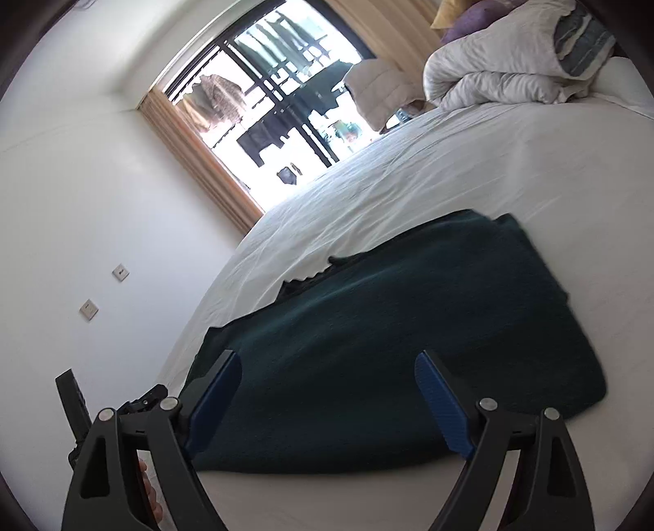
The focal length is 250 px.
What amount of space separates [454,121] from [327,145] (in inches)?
80.21

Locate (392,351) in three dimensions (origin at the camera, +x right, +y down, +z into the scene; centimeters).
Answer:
(5.1, 5.5, 18.8)

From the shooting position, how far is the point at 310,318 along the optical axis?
28.5 cm

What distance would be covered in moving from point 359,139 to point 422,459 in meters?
3.161

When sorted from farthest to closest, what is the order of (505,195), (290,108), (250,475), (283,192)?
(283,192) → (290,108) → (505,195) → (250,475)

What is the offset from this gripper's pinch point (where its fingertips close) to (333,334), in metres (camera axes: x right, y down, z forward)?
(0.005, 0.015, 0.109)

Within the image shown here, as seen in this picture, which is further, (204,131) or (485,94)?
(204,131)

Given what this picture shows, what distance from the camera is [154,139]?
1.803 metres

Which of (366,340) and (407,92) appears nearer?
(366,340)

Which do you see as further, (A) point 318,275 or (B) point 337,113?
(B) point 337,113

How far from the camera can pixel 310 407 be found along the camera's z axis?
0.193m

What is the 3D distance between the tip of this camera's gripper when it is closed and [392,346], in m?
0.081

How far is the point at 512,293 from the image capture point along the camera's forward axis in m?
0.151

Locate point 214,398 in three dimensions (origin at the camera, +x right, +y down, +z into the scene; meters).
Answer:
(-0.043, 0.044, 0.081)

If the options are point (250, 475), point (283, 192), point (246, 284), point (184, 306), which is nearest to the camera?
point (250, 475)

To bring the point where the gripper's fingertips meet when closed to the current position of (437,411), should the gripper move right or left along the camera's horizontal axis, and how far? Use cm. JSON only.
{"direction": "right", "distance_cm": 4.2}

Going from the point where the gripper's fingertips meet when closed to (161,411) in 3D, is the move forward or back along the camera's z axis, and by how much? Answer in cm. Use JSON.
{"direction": "back", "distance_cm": 6.6}

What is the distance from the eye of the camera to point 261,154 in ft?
10.581

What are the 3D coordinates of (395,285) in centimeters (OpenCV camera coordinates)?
(6.8, 0.3, 24.1)

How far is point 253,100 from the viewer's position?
2548mm

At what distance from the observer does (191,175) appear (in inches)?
84.74

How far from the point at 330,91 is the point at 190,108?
5.881 feet

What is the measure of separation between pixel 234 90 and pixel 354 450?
3.667 metres

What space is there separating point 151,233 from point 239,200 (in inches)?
41.91

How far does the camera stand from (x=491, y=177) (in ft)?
0.980

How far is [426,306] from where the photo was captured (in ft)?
0.656

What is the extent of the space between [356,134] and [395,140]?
6.857 feet
